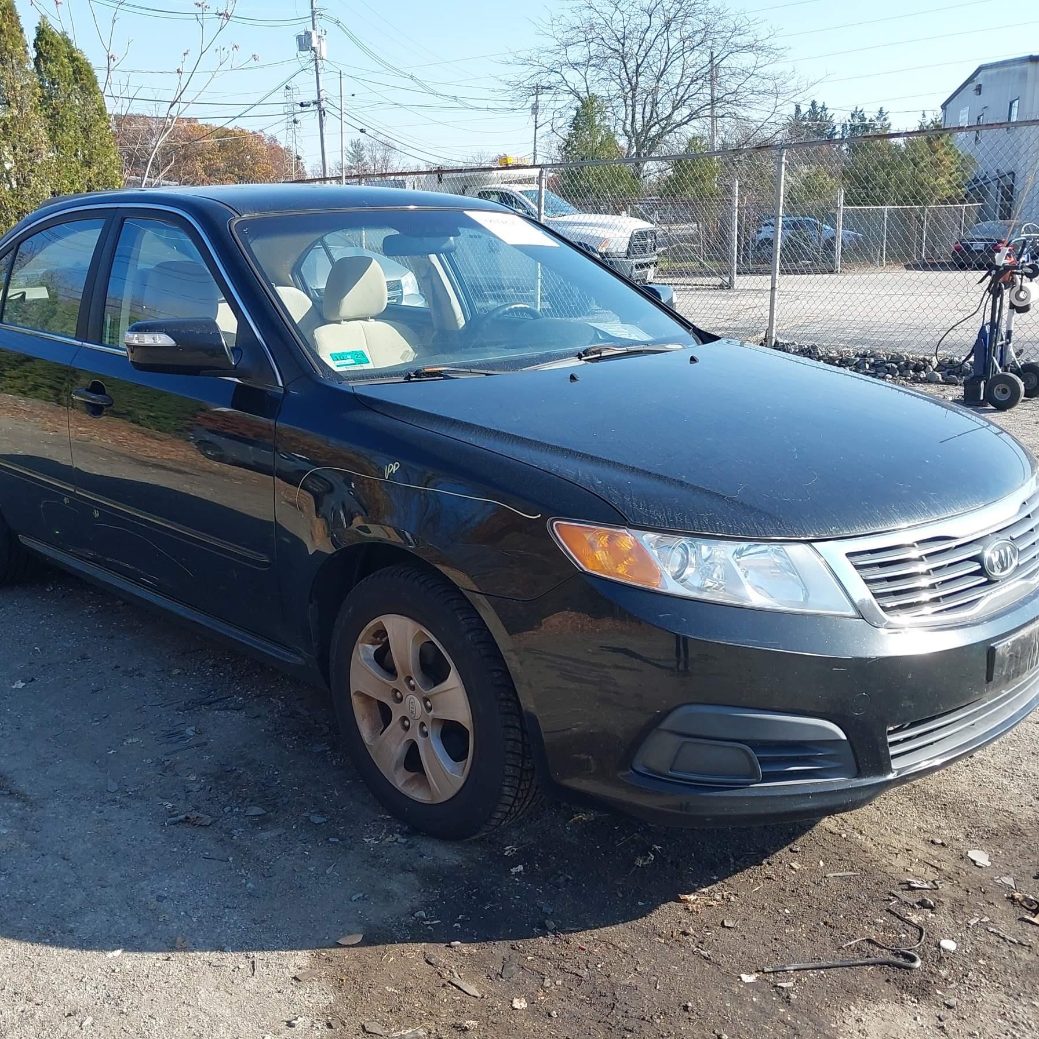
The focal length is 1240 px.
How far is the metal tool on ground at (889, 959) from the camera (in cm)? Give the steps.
Endpoints: (761, 968), (920, 963)
True span ≈ 37.9 cm
Span in the image = sqrt((920 - 761)^2 + (968 - 963)^2) = 159 px
Depth = focal length * true span / span in the image = 1240 * 37.9 / 159 = 295.6 cm
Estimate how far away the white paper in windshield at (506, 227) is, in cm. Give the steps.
Endpoints: (467, 212), (558, 246)
True span ≈ 37.8 cm
Span in the image = sqrt((558 - 467)^2 + (246 - 212)^2) = 97 px
Depth = focal length * true span / span in the image = 1240 * 37.8 / 97 = 483.2 cm
